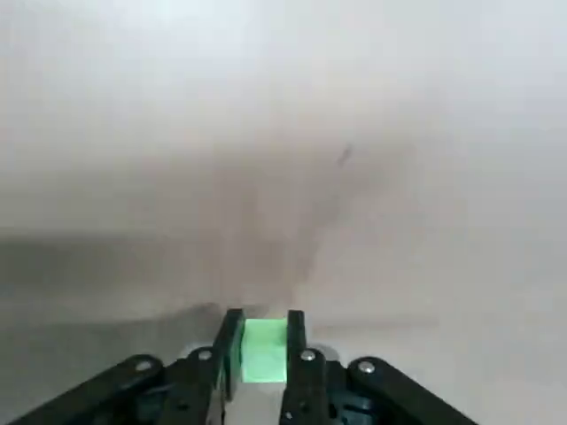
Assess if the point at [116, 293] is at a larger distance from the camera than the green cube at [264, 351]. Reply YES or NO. YES.
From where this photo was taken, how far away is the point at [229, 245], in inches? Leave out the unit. 6.7
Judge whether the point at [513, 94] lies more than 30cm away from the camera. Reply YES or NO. NO.
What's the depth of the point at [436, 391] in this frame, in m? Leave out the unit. 0.193
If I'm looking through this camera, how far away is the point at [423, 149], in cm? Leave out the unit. 15.7
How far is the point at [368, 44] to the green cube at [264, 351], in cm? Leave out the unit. 13.3
